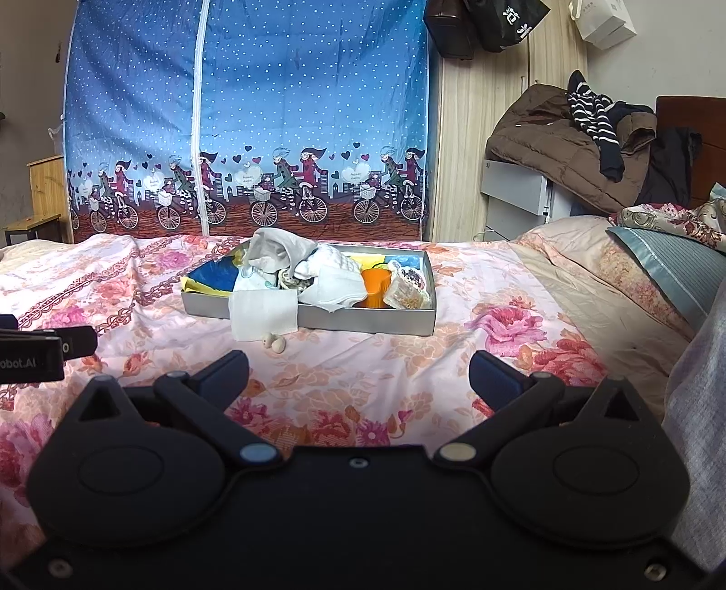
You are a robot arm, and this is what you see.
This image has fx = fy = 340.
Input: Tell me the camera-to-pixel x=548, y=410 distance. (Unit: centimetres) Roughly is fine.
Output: about 7 cm
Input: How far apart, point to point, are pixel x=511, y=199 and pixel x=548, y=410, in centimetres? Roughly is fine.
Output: about 102 cm
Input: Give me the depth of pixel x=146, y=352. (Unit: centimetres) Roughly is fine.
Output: about 33 cm
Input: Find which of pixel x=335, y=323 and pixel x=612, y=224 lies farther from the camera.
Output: pixel x=612, y=224
